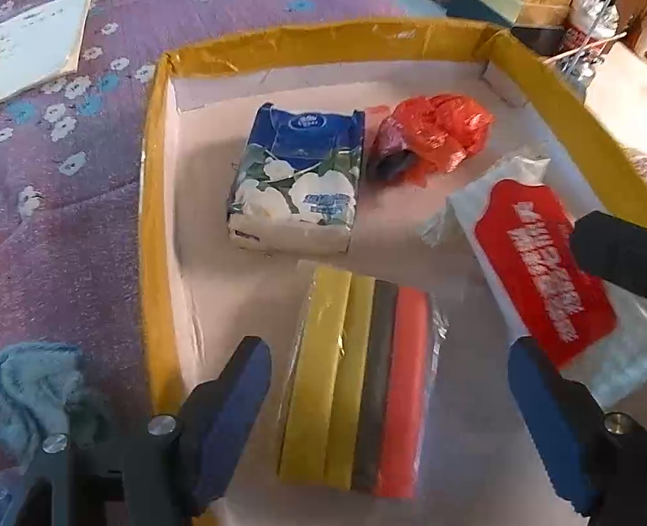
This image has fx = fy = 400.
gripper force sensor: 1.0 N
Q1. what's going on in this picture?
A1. a gripper is reaching over a shallow box with yellow edges that holds a few small packages, all sitting on a purple floral cloth.

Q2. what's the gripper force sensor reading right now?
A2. the gripper force sensor reads 1.0 N.

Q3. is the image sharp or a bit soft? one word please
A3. soft

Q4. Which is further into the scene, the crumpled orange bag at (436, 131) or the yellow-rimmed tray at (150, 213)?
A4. the crumpled orange bag

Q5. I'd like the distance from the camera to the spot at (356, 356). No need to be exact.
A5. 0.14 m

